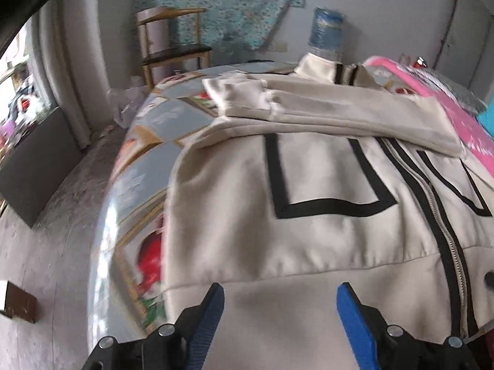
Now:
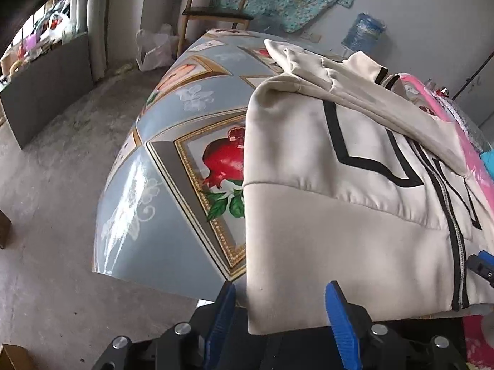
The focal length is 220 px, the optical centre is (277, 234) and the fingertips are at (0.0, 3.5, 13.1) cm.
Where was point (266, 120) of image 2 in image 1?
[185, 201]
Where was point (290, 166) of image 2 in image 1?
[203, 258]
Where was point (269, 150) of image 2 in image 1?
[183, 243]
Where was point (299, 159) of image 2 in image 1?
[216, 242]
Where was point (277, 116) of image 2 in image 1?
[201, 187]
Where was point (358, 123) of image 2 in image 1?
[308, 149]
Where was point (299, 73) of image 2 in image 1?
[232, 113]
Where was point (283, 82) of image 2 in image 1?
[210, 136]
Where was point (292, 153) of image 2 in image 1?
[209, 237]
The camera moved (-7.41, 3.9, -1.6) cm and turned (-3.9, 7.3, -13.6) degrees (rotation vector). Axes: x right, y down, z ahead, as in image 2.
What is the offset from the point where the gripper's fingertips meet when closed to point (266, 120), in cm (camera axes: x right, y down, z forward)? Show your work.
Same point in image 1: (185, 201)
Lens distortion: noticeable, but triangulation still works here
Without the rotation = (185, 201) rotated by (3.9, -7.3, 13.6) degrees = (162, 157)
Shift in x = 162 - 266 = -104 px
Pixels from centre = 162 - 277 = -115 px
Depth = (focal length * move right - pixels from centre * move ahead) / shift = (220 * (-7.41) - (-115) * (-1.6)) / (-104) = (-1630.2 - 184) / (-104) = -1814.2 / (-104) = 17.4 cm
Right of the camera: about -1.0 cm
Down from the camera: about -10.0 cm
Offset = (right, down, depth) - fingertips = (-1.0, -10.0, 17.4) - (0.0, 3.5, 13.1) = (-1.0, -13.5, 4.3) cm
Would the fingertips close on that exact spot? no
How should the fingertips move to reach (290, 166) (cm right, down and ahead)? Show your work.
Same point in image 1: (203, 258)
Lens distortion: small
Without the rotation = (203, 258) rotated by (3.9, -7.3, 13.6) degrees = (169, 222)
Shift in x = 169 - 290 = -121 px
Pixels from centre = 169 - 277 = -108 px
Depth = (focal length * move right - pixels from centre * move ahead) / shift = (220 * (-7.41) - (-108) * (-1.6)) / (-121) = (-1630.2 - 172.8) / (-121) = -1803 / (-121) = 14.9 cm
Right of the camera = (x - centre x) * depth / focal length = (290 - 277) * 14.9 / 220 = 0.9 cm
Down from the camera = (y - centre y) * depth / focal length = (166 - 234) * 14.9 / 220 = -4.6 cm
Offset = (right, down, depth) - fingertips = (0.9, -4.6, 14.9) - (0.0, 3.5, 13.1) = (0.9, -8.1, 1.8) cm
Would the fingertips close on that exact spot? no
